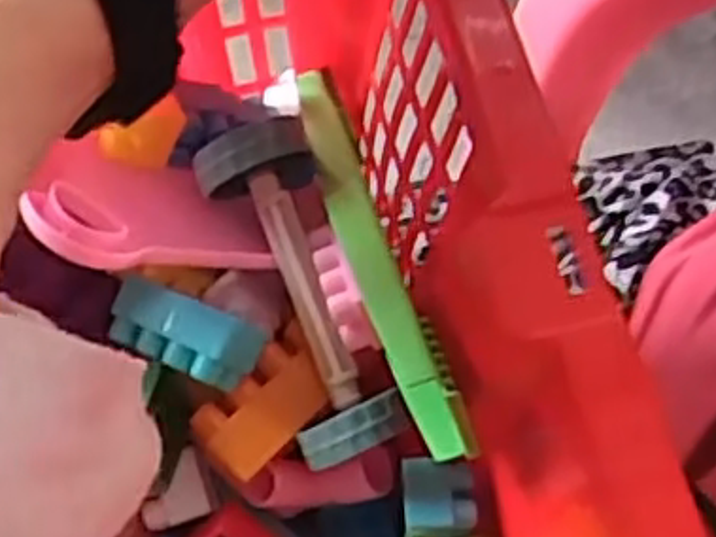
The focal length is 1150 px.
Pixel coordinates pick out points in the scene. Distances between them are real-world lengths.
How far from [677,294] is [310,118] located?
179 millimetres

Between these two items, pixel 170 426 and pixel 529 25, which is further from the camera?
pixel 529 25

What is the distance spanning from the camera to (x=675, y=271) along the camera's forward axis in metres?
0.491

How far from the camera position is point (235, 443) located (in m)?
0.367

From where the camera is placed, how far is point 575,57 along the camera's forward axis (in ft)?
1.671

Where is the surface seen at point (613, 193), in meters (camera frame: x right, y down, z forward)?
(0.116, -0.034, 0.528)

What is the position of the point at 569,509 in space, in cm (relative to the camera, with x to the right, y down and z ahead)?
(6.7, 7.6, 36.5)

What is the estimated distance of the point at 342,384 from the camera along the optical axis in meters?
0.368

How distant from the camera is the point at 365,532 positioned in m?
0.409

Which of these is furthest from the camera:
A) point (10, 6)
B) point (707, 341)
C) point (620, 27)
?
point (620, 27)

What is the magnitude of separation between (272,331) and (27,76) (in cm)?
18.2

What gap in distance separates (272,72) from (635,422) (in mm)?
186

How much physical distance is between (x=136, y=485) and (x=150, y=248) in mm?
101

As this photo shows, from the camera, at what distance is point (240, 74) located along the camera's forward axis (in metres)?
0.431

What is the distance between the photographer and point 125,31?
251 mm

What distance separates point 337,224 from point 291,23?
0.093 meters

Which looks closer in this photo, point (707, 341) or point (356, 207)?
point (356, 207)

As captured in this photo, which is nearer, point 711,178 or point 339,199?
point 339,199

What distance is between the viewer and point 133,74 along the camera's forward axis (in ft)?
0.852

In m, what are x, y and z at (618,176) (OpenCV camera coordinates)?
(0.119, -0.042, 0.533)

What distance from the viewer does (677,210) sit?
516 millimetres

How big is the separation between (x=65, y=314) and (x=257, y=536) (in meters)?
0.099

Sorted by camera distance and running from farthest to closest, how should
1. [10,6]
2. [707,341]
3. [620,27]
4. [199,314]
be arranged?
[620,27] > [707,341] > [199,314] > [10,6]
